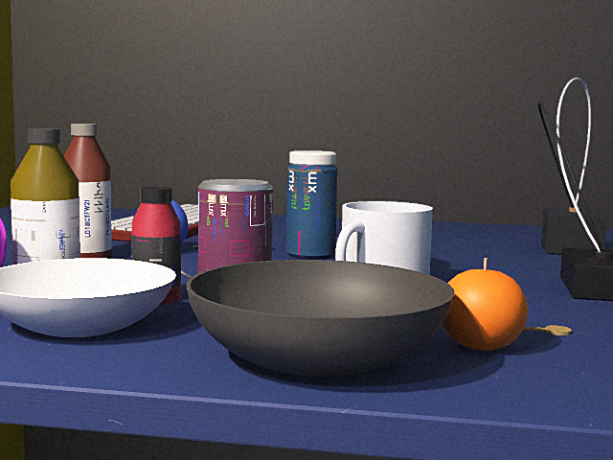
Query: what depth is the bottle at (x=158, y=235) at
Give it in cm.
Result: 78.3 cm.
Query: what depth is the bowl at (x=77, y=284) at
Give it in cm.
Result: 77.2 cm.
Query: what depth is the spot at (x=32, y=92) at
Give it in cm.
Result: 147.2 cm.
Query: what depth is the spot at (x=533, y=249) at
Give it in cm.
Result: 114.9 cm.
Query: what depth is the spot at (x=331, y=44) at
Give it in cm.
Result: 138.6 cm.
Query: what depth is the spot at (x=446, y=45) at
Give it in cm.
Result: 136.0 cm.
